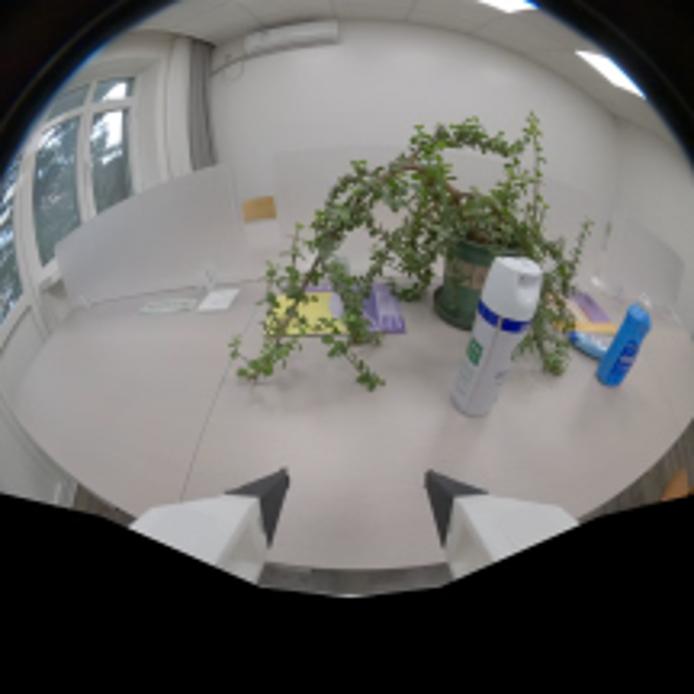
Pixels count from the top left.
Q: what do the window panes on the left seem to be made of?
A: they look like they're made of clear glass.
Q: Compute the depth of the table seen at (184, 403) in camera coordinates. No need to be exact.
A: 39 cm.
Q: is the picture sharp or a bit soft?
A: a bit soft and low-res
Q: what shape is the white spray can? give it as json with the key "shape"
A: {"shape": "cylinder"}
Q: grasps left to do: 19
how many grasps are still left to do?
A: there are 19 grasps left to do.
